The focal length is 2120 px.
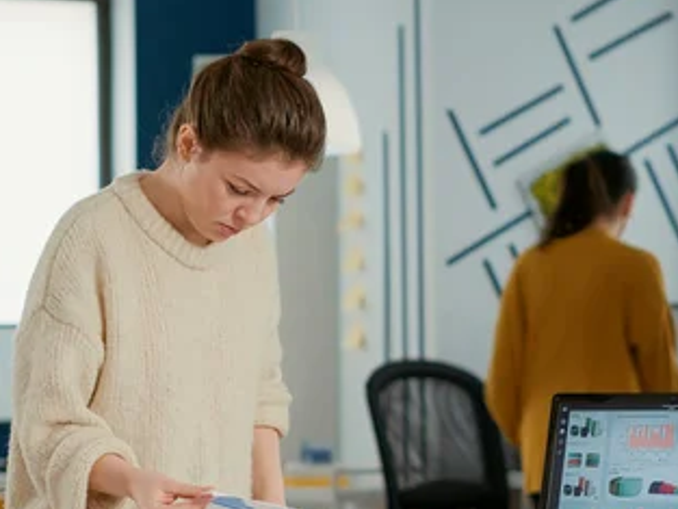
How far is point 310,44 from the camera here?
603 cm

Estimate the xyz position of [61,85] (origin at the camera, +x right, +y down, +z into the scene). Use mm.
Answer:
(-1095, -669, 8352)

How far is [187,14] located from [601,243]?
11.6 ft

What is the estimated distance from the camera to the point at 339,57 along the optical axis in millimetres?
7757

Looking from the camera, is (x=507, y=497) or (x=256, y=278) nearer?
(x=256, y=278)

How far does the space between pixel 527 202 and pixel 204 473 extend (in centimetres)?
472

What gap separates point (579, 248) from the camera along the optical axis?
5.17 m

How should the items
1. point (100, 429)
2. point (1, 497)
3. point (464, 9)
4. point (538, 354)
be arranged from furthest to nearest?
point (464, 9) > point (538, 354) > point (1, 497) > point (100, 429)

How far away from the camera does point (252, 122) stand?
263cm

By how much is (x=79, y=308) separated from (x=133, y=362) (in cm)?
11

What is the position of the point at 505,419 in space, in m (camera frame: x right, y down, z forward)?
(0.42, 0.42, 5.42)

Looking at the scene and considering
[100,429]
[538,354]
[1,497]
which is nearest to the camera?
[100,429]

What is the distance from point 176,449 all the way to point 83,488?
0.23 metres

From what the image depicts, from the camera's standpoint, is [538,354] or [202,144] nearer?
[202,144]

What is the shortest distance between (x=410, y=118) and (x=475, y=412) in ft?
5.43

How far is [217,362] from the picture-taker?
2.80 m

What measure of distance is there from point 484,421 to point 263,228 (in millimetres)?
3018

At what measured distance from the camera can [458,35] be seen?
7.31 metres

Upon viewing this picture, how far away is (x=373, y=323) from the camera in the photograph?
7.53m

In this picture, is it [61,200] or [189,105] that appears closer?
[189,105]

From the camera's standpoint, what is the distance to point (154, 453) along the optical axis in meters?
2.71

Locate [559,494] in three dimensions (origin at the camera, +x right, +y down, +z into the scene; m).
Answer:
(0.30, 0.33, 2.94)

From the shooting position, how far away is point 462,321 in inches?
287
